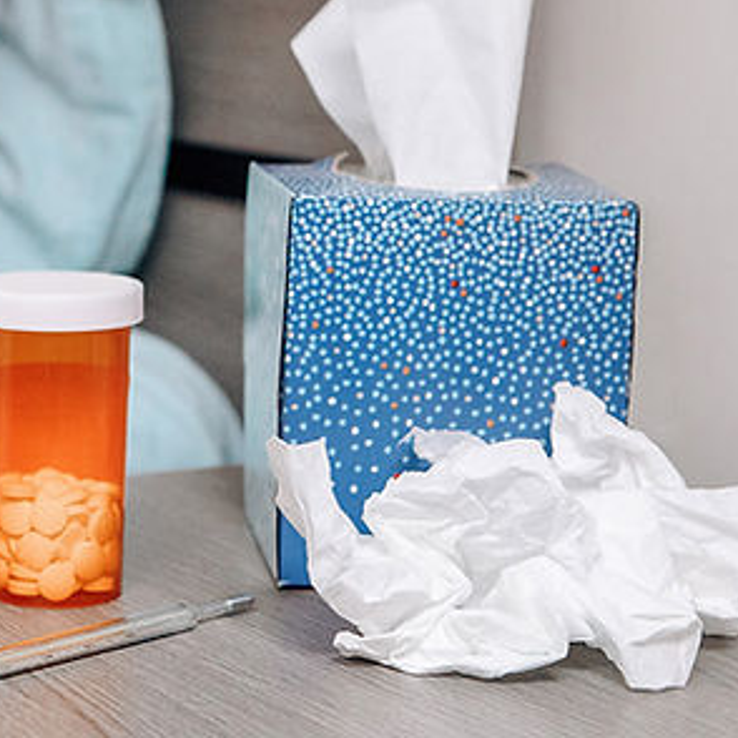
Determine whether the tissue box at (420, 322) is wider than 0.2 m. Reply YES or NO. NO
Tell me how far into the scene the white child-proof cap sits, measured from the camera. ~0.779 m
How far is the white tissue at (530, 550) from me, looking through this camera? ~0.745 m
